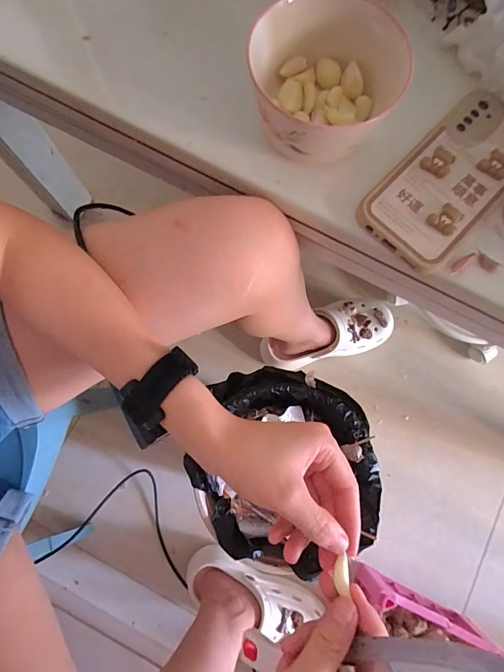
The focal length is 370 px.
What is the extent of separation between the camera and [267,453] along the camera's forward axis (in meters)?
0.230

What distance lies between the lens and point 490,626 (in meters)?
0.692

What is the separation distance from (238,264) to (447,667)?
0.261 metres

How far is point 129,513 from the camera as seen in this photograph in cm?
68.7

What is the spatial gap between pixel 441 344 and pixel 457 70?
0.553 metres

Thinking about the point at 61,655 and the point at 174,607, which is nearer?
the point at 61,655

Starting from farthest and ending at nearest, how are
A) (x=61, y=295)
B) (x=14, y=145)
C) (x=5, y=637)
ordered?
(x=14, y=145), (x=5, y=637), (x=61, y=295)

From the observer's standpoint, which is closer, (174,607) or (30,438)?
(30,438)

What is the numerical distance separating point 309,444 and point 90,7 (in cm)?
49.1

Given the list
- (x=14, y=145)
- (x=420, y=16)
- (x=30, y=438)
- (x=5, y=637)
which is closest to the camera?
(x=5, y=637)

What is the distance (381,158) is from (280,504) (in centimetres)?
27.4

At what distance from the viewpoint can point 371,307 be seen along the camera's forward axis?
704 mm

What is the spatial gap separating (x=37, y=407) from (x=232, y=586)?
0.436m

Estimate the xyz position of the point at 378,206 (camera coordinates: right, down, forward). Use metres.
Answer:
(0.098, -0.101, 0.289)

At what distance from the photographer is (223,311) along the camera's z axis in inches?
12.75

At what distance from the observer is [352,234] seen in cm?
30.2

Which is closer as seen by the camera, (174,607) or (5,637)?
(5,637)

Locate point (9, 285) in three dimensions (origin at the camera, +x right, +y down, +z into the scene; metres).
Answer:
(-0.175, -0.037, 0.263)

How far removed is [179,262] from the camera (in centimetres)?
28.1

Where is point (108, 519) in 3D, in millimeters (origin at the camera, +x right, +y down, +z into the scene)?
(-270, 344, 683)

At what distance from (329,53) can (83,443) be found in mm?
711

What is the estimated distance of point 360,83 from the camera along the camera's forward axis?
0.286 m

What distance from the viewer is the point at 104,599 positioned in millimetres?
663
